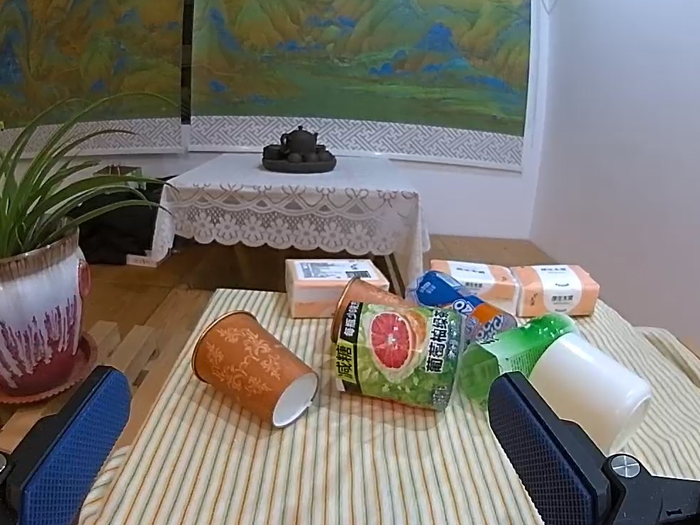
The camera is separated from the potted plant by 29.4 cm.
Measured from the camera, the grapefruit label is 32.7 cm away.
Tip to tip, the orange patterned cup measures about 10.5 cm.
